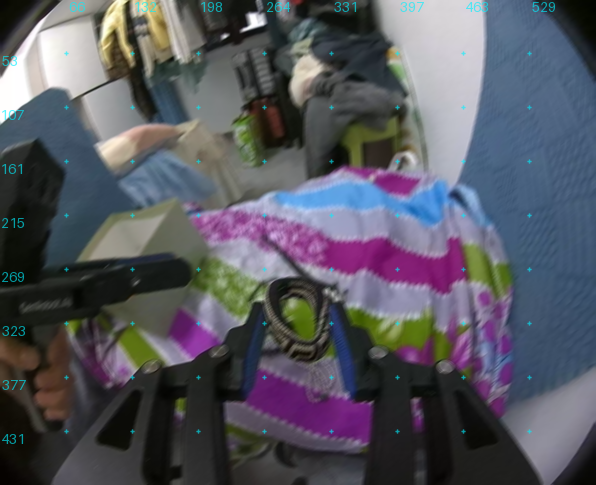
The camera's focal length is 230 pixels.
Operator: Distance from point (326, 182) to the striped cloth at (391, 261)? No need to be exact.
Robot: 20 cm or so.
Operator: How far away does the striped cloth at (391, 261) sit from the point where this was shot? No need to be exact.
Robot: I'd estimate 29 cm.
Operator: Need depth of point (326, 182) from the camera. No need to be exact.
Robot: Its depth is about 41 cm.
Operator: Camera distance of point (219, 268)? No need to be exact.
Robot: It's 32 cm away.
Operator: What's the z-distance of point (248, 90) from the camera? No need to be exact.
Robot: Roughly 134 cm.
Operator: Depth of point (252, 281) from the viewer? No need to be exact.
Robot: 31 cm from the camera.
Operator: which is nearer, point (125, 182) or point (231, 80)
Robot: Point (125, 182) is in front.
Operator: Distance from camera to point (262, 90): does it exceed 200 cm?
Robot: No.
